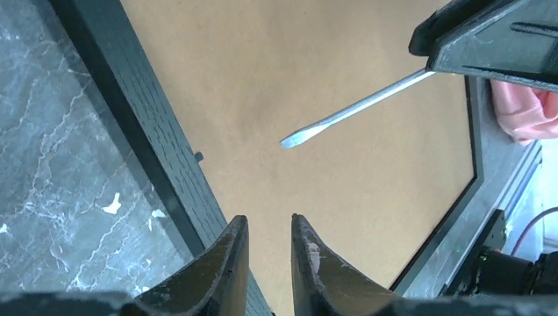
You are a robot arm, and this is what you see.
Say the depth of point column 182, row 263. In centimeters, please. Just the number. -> 21.7
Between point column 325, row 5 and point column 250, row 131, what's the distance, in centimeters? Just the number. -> 10.7
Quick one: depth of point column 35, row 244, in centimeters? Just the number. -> 16.5
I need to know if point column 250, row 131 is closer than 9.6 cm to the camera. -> No.
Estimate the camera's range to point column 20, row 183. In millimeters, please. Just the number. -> 159
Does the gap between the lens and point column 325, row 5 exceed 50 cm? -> No.
